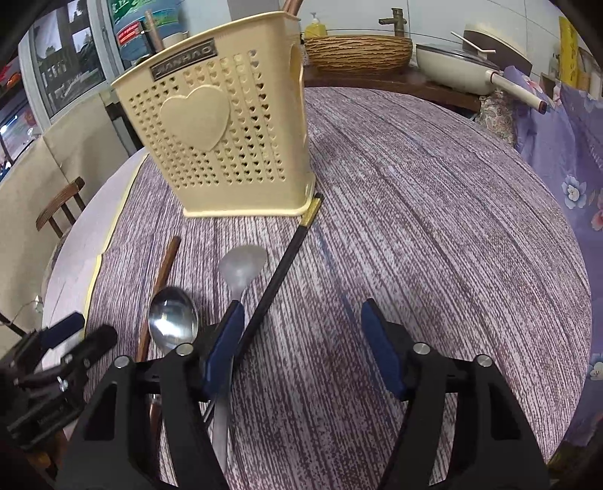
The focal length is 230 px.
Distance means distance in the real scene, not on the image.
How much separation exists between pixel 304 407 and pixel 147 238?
8.38 inches

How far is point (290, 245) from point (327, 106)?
326mm

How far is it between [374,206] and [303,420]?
6.62 inches

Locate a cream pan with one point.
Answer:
(457, 69)

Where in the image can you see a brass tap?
(396, 20)

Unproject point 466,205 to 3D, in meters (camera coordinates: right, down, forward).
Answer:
(0.154, -0.036, 0.176)

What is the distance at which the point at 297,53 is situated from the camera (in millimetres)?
115

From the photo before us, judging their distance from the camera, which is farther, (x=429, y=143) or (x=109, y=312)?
(x=429, y=143)

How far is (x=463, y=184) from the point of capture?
0.196 meters

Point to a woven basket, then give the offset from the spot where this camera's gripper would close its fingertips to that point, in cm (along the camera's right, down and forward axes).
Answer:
(358, 52), offset (16.3, -58.9, 35.8)

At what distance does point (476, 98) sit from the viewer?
0.418 m

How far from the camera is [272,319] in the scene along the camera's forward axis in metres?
0.138

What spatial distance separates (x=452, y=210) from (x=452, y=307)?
0.096 metres

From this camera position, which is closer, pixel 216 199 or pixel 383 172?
pixel 216 199

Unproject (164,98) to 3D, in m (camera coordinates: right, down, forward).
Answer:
(-0.094, -0.099, 0.115)

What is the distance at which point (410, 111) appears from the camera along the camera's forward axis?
0.332 metres

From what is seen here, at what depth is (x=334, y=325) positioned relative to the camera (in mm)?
131

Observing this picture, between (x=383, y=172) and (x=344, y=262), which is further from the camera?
(x=383, y=172)

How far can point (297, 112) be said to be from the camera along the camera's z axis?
13.5cm

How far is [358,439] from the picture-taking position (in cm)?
8.5
